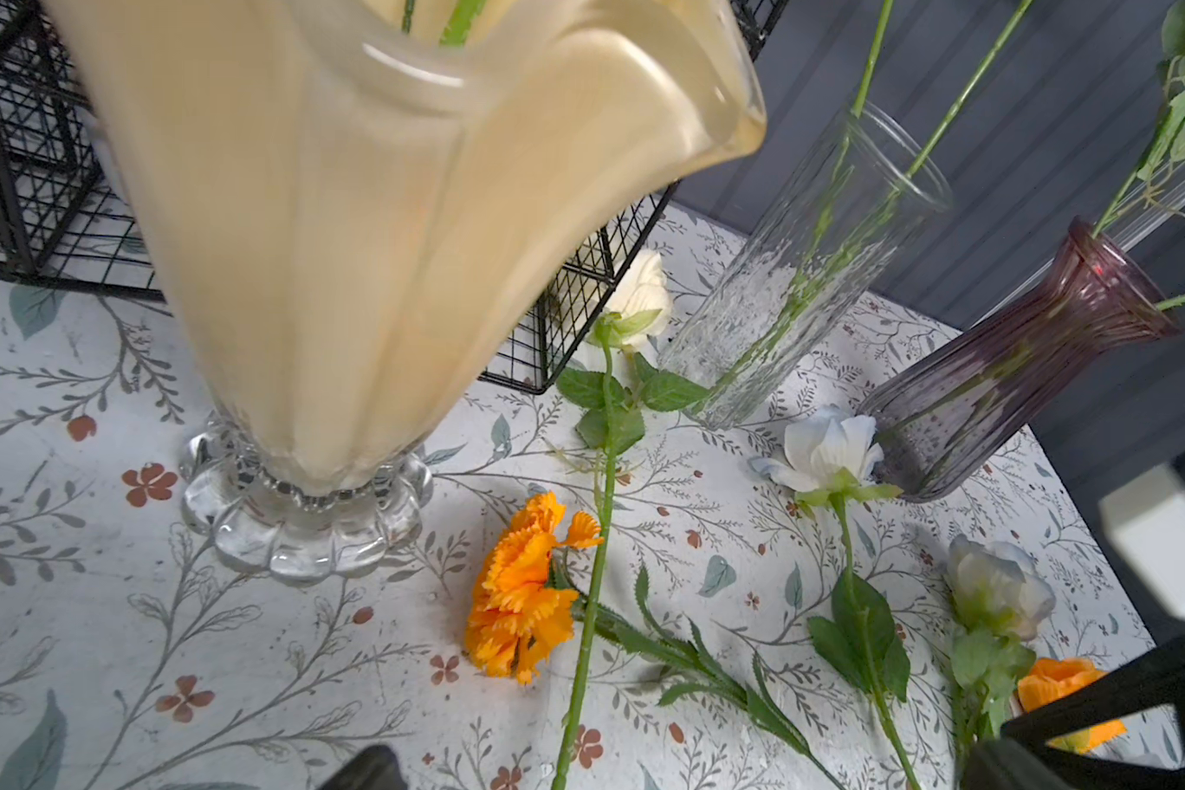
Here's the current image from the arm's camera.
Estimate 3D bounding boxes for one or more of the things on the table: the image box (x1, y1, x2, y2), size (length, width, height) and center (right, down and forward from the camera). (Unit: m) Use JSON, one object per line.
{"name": "orange flower", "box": [465, 493, 604, 683], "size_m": [0.057, 0.038, 0.051], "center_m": [-0.030, 0.079, 0.251]}

